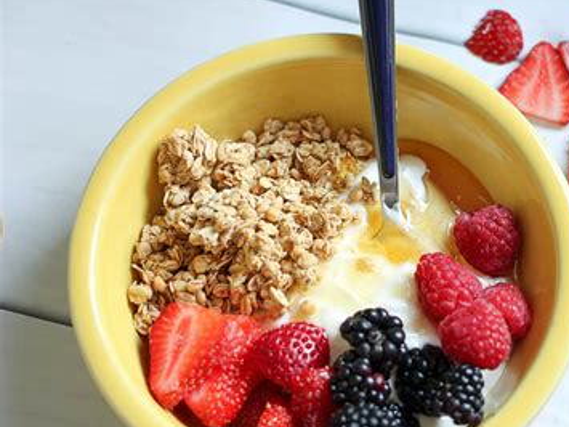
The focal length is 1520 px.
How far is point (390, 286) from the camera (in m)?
0.454
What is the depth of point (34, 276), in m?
0.487
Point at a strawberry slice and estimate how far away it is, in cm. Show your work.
Position in the image: (226, 374)
Edge pixels: (207, 426), (247, 317)
Apparent size = √((247 - 207)² + (426 - 317)²) = 116 px
Physical size ≈ 3.3 cm
Depth = focal length × physical size / apparent size = 1520 × 3.3 / 116 = 43.2 cm
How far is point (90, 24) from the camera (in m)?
0.529
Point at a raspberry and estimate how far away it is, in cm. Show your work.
Position in the image: (488, 239)
Edge pixels: (473, 212), (507, 273)
Apparent size = √((507 - 473)² + (273 - 212)²) = 70 px
Physical size ≈ 2.1 cm
Depth = focal length × physical size / apparent size = 1520 × 2.1 / 70 = 45.6 cm
